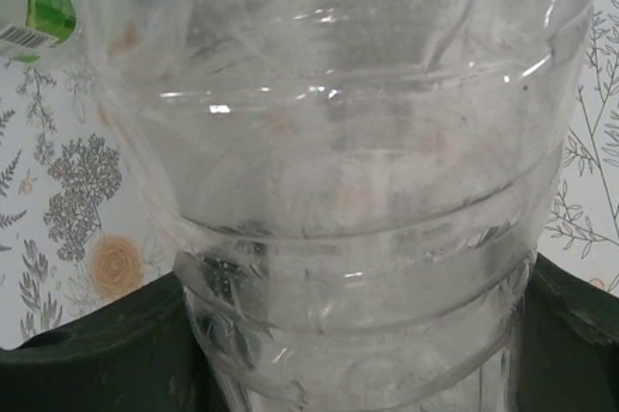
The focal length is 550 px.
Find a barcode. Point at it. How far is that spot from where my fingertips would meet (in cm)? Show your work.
Where the fingertips would meet: pixel (376, 238), depth ~ 14.9 cm
Barcode: pixel (21, 37), depth ~ 32.3 cm
Forward = object depth - fingertip depth = 32.3 - 14.9 = 17.4 cm
Right of the fingertips ~ -20.9 cm
Down from the fingertips ~ -9.7 cm
Straight-line distance = sqrt(forward**2 + right**2 + down**2) = sqrt(17.4**2 + (-20.9)**2 + (-9.7)**2) = 28.9 cm
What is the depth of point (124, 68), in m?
0.323
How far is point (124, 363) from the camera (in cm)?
7.0
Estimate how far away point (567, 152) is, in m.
0.286
